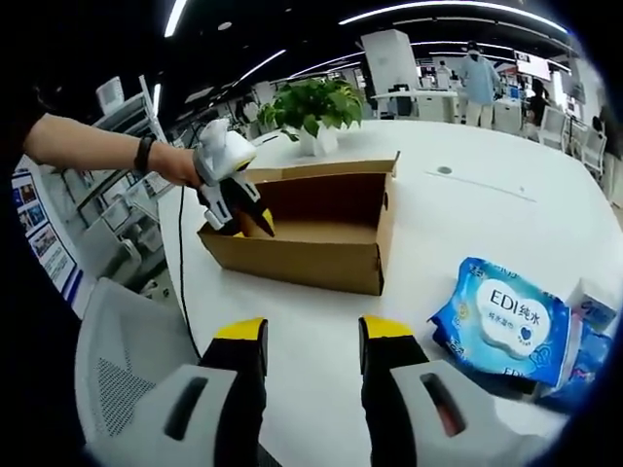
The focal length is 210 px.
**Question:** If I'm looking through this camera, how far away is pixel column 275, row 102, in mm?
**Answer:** About 608 mm from the camera.

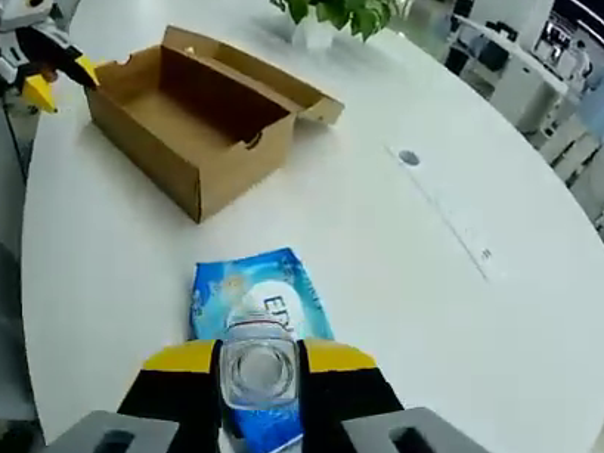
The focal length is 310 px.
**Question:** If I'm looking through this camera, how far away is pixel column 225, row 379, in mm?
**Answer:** About 95 mm from the camera.

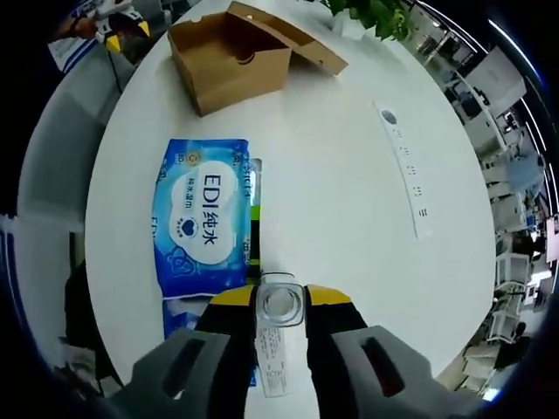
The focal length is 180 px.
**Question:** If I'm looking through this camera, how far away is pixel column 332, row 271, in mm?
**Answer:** About 221 mm from the camera.

